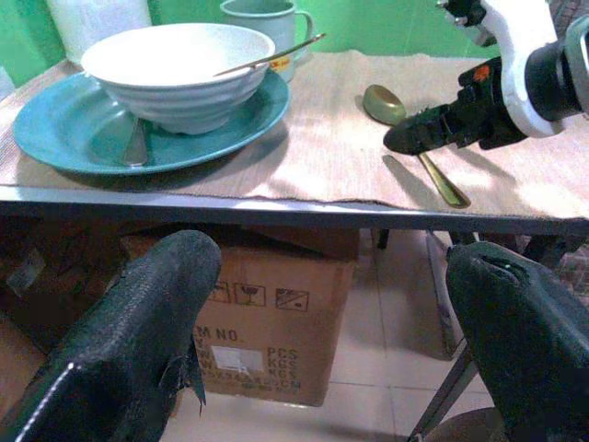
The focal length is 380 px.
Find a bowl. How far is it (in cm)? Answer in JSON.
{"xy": [156, 69], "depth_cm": 36.5}
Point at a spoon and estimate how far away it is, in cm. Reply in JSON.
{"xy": [383, 105], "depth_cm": 37.3}
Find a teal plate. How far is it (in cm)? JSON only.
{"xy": [70, 128], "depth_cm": 32.6}
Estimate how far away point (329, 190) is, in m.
0.295
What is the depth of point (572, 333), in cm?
6.0
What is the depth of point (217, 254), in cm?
9.8
